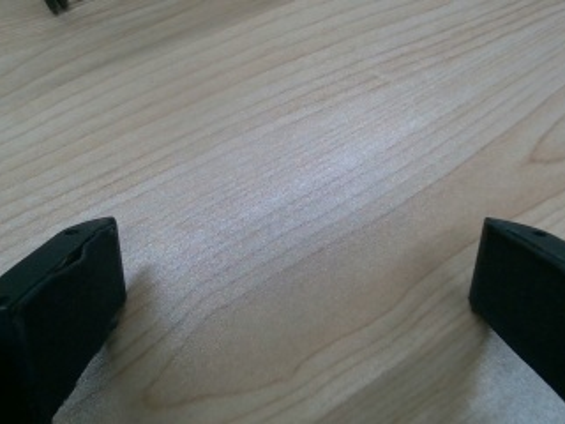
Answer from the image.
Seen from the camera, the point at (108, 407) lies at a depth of 8.4 cm.
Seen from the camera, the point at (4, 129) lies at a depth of 11.8 cm.
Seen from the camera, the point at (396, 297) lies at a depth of 10.0 cm.
